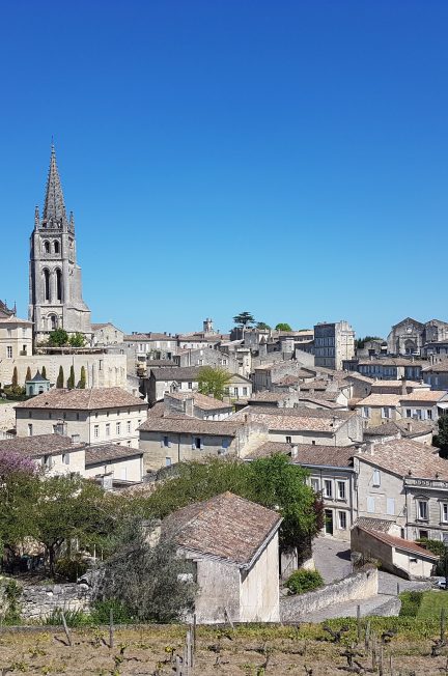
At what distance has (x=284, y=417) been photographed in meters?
53.2

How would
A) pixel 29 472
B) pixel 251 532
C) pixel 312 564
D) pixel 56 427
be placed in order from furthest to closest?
pixel 56 427 → pixel 312 564 → pixel 29 472 → pixel 251 532

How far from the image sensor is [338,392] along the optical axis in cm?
7306

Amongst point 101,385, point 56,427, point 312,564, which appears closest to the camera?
point 312,564

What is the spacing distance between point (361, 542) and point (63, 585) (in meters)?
21.8

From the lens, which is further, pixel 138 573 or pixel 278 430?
pixel 278 430

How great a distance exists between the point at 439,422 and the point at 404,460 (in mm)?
17997

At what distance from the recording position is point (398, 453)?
43.8 m

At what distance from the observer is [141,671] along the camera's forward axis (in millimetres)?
14055

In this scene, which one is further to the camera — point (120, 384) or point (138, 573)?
point (120, 384)

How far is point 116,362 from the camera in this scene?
74.6m

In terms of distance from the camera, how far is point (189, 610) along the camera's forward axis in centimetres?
1817

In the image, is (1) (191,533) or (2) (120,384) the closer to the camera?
(1) (191,533)

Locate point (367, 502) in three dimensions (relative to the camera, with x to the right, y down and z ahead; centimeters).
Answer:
(820, 938, 4178)

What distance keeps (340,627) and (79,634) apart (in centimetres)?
626

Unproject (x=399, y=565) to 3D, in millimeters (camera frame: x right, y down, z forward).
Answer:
(8471, 10969, 35281)

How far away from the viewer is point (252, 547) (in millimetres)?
19781

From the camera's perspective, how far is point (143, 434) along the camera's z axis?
50.8m

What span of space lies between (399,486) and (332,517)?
4853mm

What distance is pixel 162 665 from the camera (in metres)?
14.4

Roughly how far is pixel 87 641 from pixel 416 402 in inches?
2267

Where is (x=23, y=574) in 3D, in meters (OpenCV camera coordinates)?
(-6.58, 7.77, 24.00)

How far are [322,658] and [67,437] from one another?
2752 centimetres
